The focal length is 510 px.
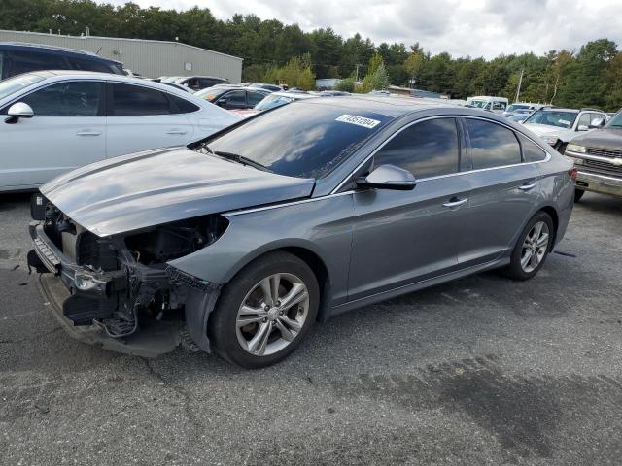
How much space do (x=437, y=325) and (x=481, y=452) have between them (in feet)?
4.69

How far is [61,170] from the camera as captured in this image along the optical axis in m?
6.09

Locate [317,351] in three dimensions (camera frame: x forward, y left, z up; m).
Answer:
(3.44, -0.04, -0.80)

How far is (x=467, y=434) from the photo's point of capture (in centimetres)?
275

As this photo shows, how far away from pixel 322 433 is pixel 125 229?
147cm

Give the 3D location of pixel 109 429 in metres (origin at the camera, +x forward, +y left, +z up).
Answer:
(2.52, 0.99, -0.97)

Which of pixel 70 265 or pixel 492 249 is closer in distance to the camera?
pixel 70 265

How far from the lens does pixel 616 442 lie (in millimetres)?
2811

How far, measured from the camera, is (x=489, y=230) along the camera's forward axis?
4.36 m

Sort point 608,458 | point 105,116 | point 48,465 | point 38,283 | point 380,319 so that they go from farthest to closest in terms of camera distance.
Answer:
point 105,116, point 380,319, point 38,283, point 608,458, point 48,465

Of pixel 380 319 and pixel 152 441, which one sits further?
pixel 380 319

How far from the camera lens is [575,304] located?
15.4 feet

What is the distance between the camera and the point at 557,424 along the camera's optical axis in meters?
2.91

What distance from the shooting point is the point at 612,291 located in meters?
5.08

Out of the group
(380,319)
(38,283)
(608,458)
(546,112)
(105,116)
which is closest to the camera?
(608,458)

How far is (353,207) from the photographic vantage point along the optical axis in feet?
10.9

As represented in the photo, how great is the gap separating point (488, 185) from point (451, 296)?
105cm

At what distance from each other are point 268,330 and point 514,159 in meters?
2.86

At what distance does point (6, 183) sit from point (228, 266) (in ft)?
14.2

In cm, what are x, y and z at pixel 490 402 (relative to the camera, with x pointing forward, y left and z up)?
(306, -107, -101)

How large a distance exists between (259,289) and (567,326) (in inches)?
107

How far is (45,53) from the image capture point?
8492 millimetres

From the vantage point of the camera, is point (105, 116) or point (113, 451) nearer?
point (113, 451)
